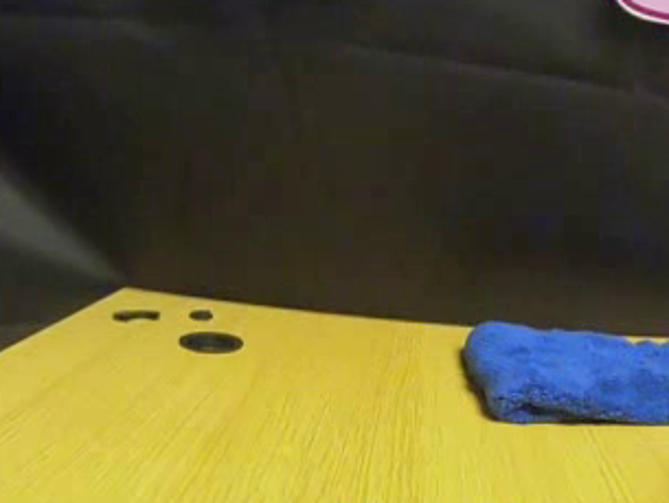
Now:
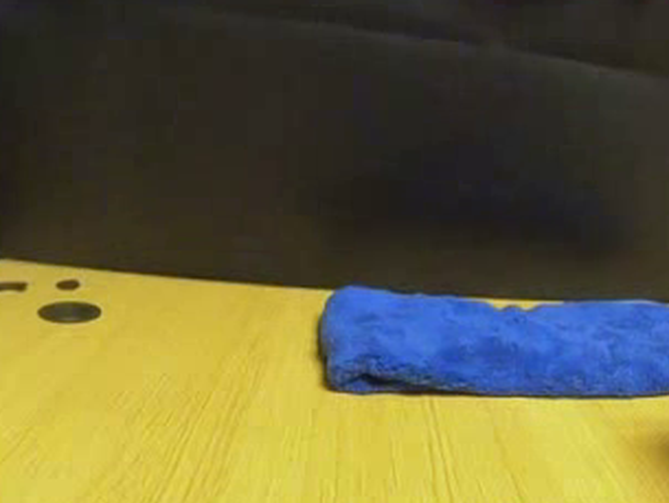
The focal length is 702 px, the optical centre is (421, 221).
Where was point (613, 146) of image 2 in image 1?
out of view
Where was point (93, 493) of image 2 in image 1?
out of view
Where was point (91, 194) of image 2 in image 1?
[232, 224]
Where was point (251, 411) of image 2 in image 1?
[420, 440]
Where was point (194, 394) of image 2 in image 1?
[359, 424]
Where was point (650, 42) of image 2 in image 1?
out of view
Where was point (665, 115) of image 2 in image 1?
out of view
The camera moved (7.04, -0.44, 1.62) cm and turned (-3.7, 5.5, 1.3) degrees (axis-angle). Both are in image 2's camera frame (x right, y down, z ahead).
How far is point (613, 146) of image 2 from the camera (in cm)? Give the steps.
Same point in image 1: out of view, so can't triangulate
Depth ≈ 64.6 cm
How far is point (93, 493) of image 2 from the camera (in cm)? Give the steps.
Same point in image 1: out of view, so can't triangulate
Depth ≈ 29.8 cm
